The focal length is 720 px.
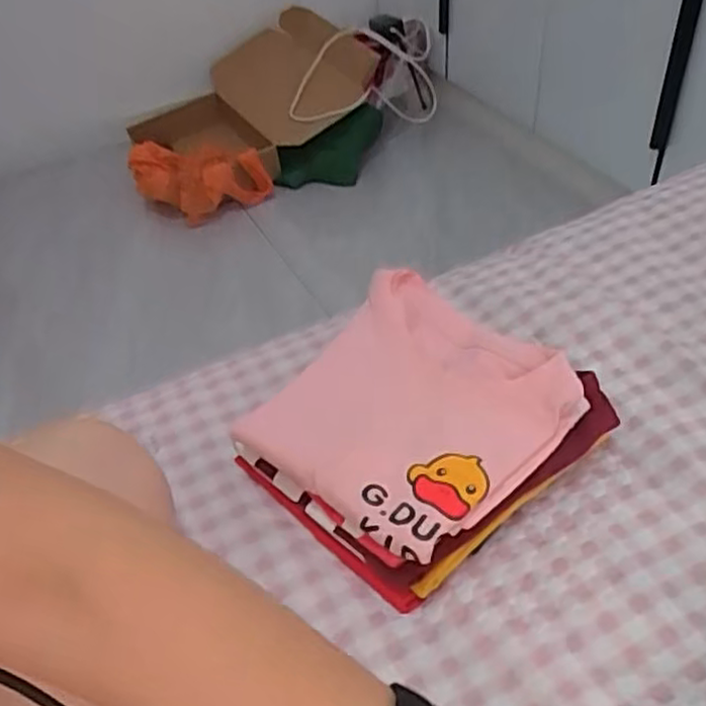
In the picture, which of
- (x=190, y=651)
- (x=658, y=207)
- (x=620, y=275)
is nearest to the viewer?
(x=190, y=651)

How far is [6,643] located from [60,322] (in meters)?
1.83

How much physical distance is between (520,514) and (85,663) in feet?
1.14

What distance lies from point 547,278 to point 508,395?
222mm

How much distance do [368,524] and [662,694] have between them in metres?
0.20

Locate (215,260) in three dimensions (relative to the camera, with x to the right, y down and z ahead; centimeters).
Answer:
(-31.9, -21.6, 168.6)

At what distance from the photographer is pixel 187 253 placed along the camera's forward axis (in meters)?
1.71

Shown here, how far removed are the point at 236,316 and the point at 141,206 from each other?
0.34 meters

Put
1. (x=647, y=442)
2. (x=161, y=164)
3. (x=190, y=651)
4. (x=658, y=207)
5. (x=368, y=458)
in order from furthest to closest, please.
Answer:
(x=161, y=164), (x=658, y=207), (x=647, y=442), (x=368, y=458), (x=190, y=651)

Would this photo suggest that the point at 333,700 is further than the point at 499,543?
No

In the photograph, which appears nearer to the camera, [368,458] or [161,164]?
[368,458]

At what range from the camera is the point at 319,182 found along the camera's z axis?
1781 mm

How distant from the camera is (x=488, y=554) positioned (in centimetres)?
50.7

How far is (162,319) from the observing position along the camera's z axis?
1.82m

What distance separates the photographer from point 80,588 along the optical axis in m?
0.26

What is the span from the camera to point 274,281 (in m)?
1.66

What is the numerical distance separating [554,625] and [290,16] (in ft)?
5.64

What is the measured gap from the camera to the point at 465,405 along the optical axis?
53.5cm

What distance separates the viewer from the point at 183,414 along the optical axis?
2.030 feet

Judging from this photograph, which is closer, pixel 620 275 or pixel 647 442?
pixel 647 442

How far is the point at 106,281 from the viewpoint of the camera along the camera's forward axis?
1.83m

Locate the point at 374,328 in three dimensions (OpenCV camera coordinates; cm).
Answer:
(1.8, -2.1, 61.4)

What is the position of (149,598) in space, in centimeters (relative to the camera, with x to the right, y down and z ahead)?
(-7.5, 9.0, 26.5)
